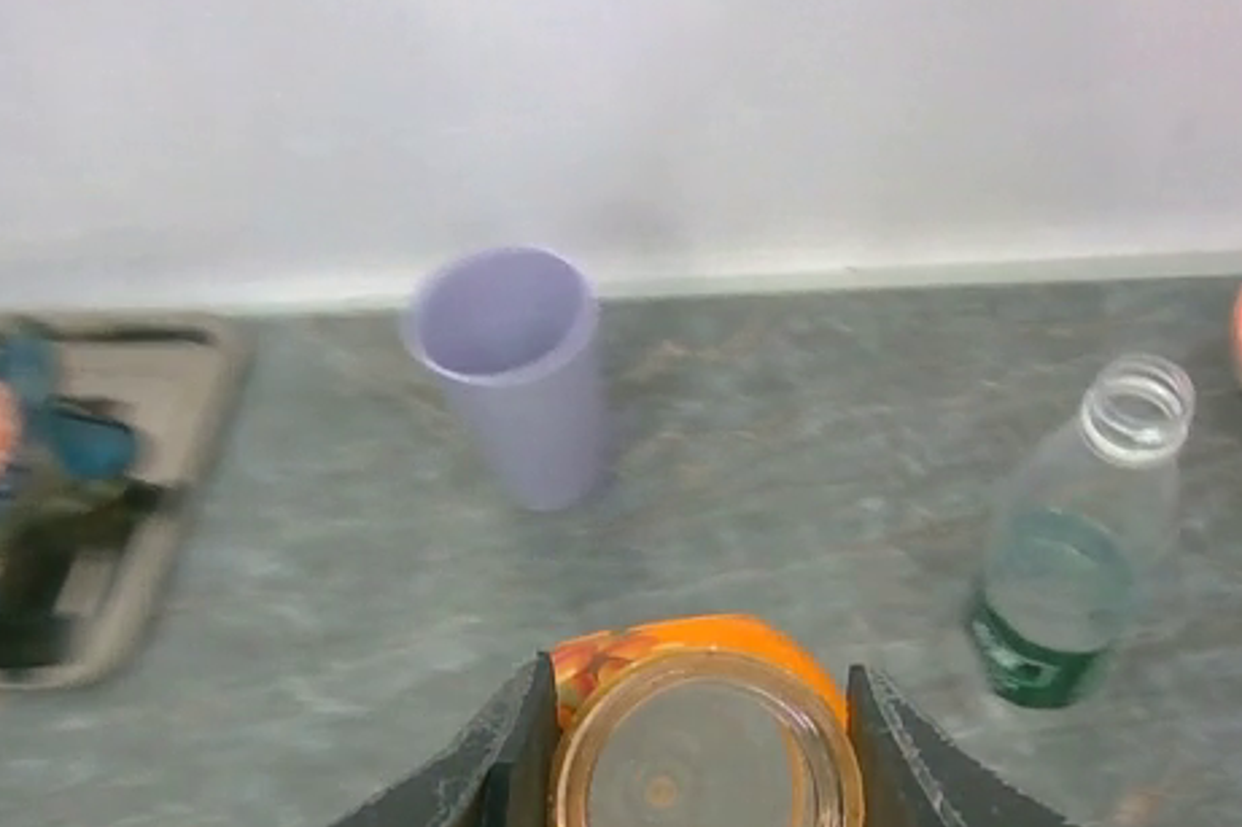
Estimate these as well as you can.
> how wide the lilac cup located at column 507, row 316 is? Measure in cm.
7.8
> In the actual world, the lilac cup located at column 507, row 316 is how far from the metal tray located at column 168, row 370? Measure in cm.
26.6
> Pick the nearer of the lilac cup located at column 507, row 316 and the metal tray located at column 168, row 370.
lilac cup
